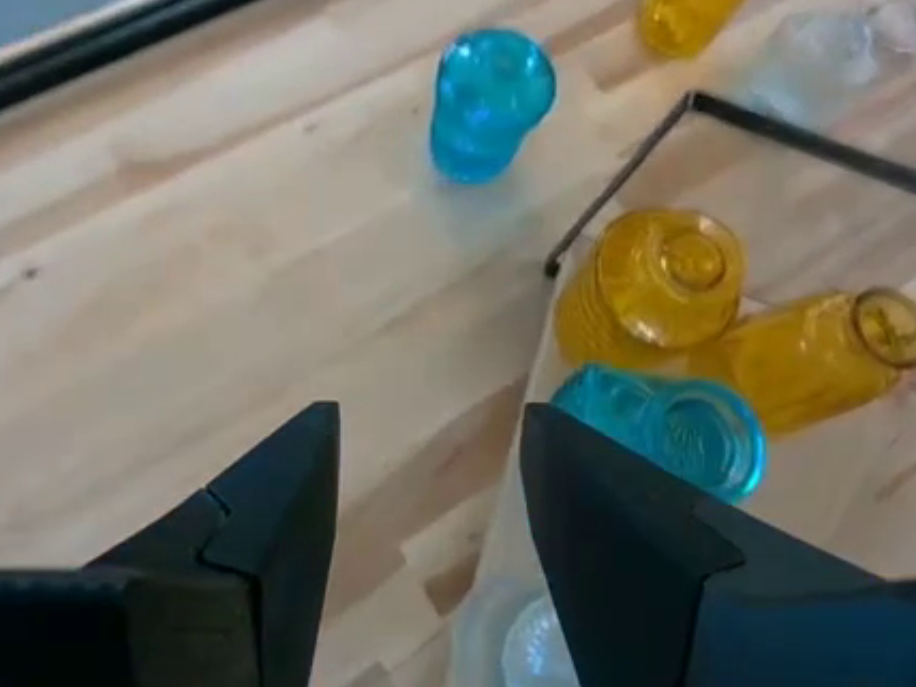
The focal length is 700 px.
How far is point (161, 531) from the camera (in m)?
0.065
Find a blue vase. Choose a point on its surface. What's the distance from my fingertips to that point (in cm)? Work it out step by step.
Where the fingertips would meet: pixel (441, 435), depth ~ 11.0 cm
Blue vase: pixel (497, 82), depth ~ 38.6 cm
Forward = object depth - fingertip depth = 38.6 - 11.0 = 27.6 cm
Right of the fingertips ~ 5.7 cm
Down from the fingertips ~ -14.8 cm
Total distance = sqrt(forward**2 + right**2 + down**2) = sqrt(27.6**2 + 5.7**2 + (-14.8)**2) = 31.8 cm
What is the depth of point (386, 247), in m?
0.446
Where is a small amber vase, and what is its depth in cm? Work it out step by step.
Location: (812, 358)
Edges: (793, 303), (834, 416)
Size in the image = sqrt((834 - 793)**2 + (416 - 303)**2) = 120 px
Physical size ~ 5.4 cm
Distance from the camera = focal length * physical size / size in the image = 700 * 5.4 / 120 = 31.5 cm
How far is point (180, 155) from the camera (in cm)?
45.1
